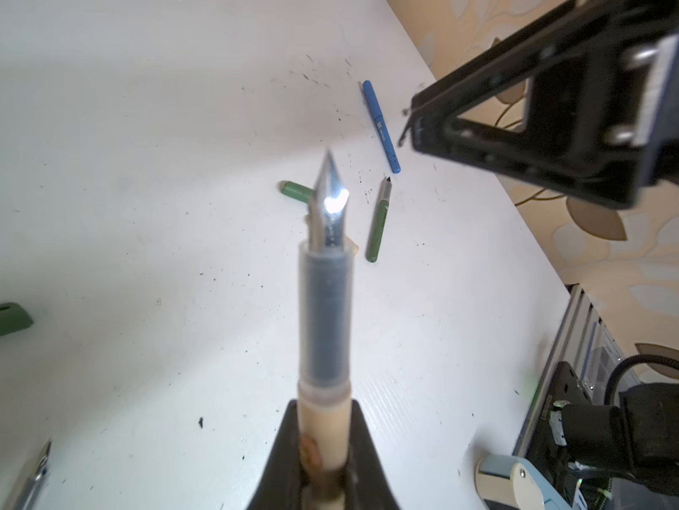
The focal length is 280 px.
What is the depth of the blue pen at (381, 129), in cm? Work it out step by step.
True size ≈ 14.0 cm
Edges: (365, 80), (396, 173)
Apparent size = √((396 - 365)² + (173 - 80)²) = 98 px
Distance = focal length × true size / apparent size = 280 × 14.0 / 98 = 40.0 cm
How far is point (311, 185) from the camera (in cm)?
30.7
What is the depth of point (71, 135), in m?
0.21
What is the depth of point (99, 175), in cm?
21.1
